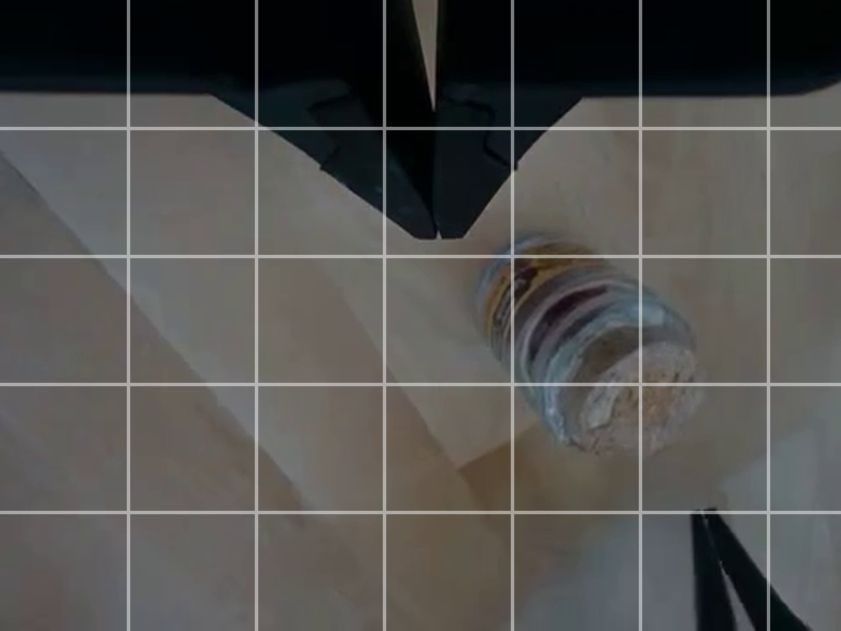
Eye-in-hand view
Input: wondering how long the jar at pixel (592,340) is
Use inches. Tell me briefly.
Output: Taking its longest dimension, the jar at pixel (592,340) measures about 2.6 in.
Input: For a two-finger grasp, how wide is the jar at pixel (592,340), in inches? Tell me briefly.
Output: Measured across, the jar at pixel (592,340) comes to 1.5 in.
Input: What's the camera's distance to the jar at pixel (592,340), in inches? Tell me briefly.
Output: The camera is separated from the jar at pixel (592,340) by 4.7 in.
